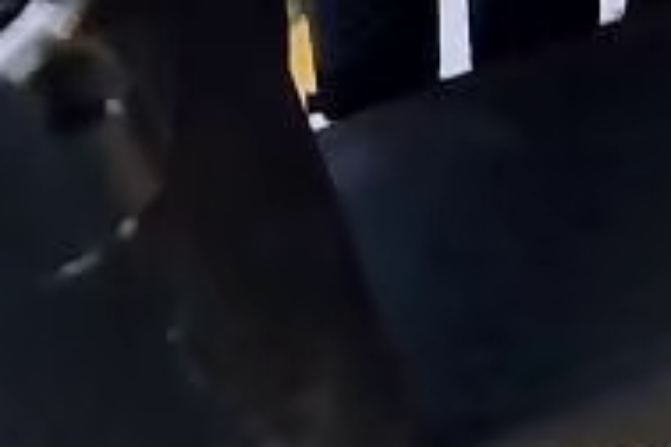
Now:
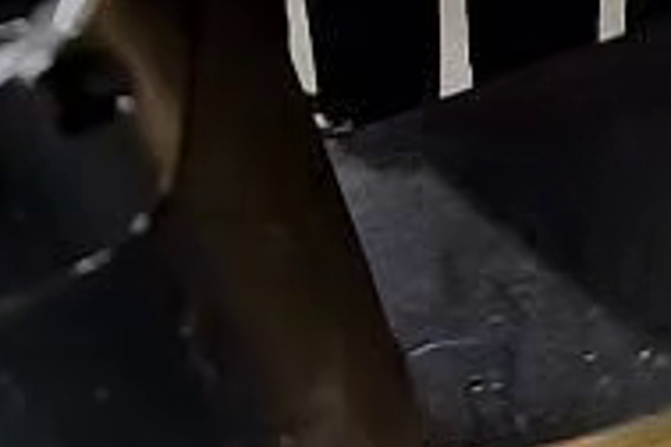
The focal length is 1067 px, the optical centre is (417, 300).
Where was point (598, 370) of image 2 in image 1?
moved
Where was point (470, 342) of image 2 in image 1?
moved
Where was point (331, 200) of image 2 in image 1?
on the gripper
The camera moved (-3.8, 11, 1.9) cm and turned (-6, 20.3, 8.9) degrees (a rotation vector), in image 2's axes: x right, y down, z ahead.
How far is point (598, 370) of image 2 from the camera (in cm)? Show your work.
In image 1: it moved, so can't triangulate
Estimated depth ~ 7.8 cm
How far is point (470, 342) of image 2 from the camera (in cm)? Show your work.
In image 1: it moved, so can't triangulate
Estimated depth ~ 7.7 cm
